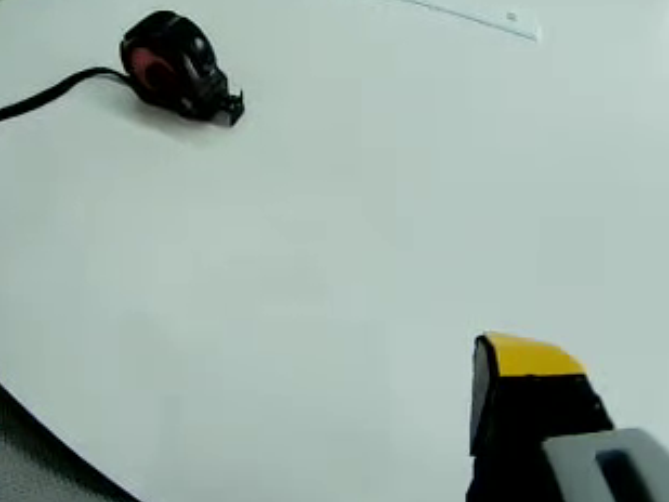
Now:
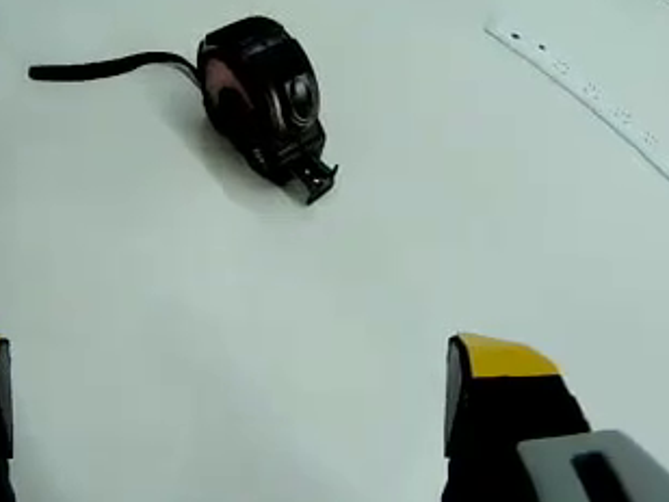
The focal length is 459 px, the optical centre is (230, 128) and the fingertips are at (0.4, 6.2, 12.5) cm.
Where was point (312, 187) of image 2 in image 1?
[231, 112]
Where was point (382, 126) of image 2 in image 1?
[265, 65]
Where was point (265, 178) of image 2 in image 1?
[195, 120]
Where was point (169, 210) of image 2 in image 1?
[130, 172]
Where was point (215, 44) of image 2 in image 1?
[133, 37]
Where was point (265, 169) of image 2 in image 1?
[194, 112]
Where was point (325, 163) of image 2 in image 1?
[233, 94]
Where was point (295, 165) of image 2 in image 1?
[214, 100]
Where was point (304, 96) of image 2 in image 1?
[204, 50]
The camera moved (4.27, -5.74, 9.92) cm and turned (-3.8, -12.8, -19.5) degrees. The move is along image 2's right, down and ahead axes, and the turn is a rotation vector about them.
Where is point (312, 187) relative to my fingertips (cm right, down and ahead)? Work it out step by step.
In image 1: (231, 112)
Lens distortion: small
With the camera's turn undone = (231, 112) rotated by (3.8, 12.8, 19.5) degrees = (344, 100)
Shift in y = 100 - 187 = -87 px
Pixels from centre = 100 - 128 = -28 px
Depth = (focal length * move down - pixels from centre * move ahead) / shift = (459 * (-5.74) - (-28) * 9.92) / (-87) = (-2634.66 - (-277.76)) / (-87) = -2356.9 / (-87) = 27.1 cm
Right of the camera = (x - centre x) * depth / focal length = (312 - 230) * 27.1 / 459 = 4.8 cm
Down from the camera = (y - centre y) * depth / focal length = (187 - 128) * 27.1 / 459 = 3.5 cm
Offset = (right, down, depth) - fingertips = (4.8, 3.5, 27.1) - (0.4, 6.2, 12.5) = (4.4, -2.7, 14.6) cm
Is that point where the fingertips would close? no
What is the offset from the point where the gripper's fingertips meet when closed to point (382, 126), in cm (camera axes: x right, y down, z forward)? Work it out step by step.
In image 1: (265, 65)
Lens distortion: small
With the camera's turn undone = (265, 65) rotated by (3.8, 12.8, 19.5) degrees = (397, 65)
Shift in y = 65 - 126 = -61 px
Pixels from centre = 65 - 128 = -63 px
Depth = (focal length * move down - pixels from centre * move ahead) / shift = (459 * (-5.74) - (-63) * 9.92) / (-61) = (-2634.66 - (-624.96)) / (-61) = -2009.7 / (-61) = 32.9 cm
Right of the camera ~ 11.2 cm
Down from the camera ~ -0.1 cm
Offset = (right, down, depth) - fingertips = (11.2, -0.1, 32.9) - (0.4, 6.2, 12.5) = (10.8, -6.3, 20.4) cm
Is that point where the fingertips would close? no
